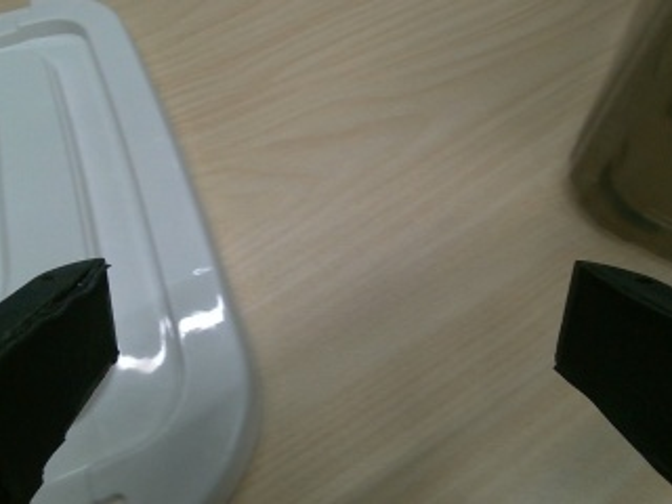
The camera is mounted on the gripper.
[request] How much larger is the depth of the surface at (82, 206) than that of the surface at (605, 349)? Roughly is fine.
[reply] around 7 centimeters
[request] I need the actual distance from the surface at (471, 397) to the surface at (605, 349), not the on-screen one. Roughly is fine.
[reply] around 6 centimeters
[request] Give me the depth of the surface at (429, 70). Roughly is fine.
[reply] around 21 centimeters
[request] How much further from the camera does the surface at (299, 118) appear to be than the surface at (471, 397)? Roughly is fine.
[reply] around 5 centimeters
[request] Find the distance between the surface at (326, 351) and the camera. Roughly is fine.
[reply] around 14 centimeters
